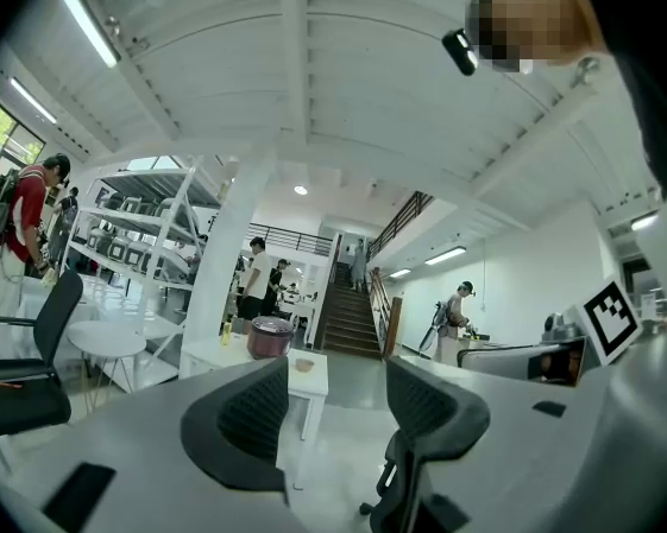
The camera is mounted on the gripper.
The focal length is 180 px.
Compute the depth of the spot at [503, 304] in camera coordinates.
2.065 m

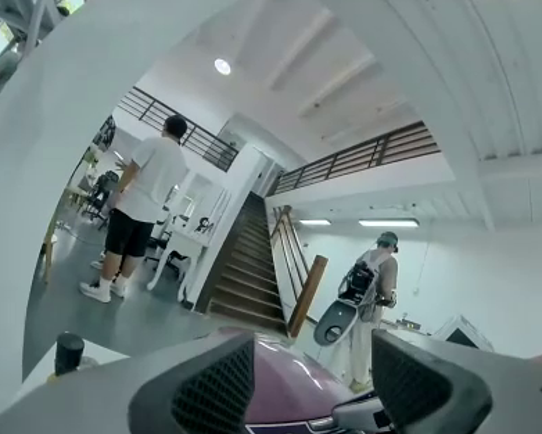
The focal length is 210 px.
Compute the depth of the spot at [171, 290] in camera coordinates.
2.632 m

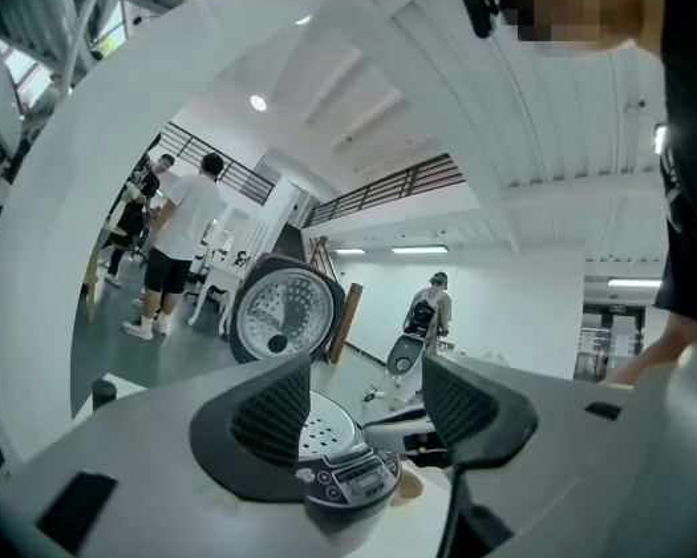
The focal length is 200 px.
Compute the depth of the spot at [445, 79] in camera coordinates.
0.946 m

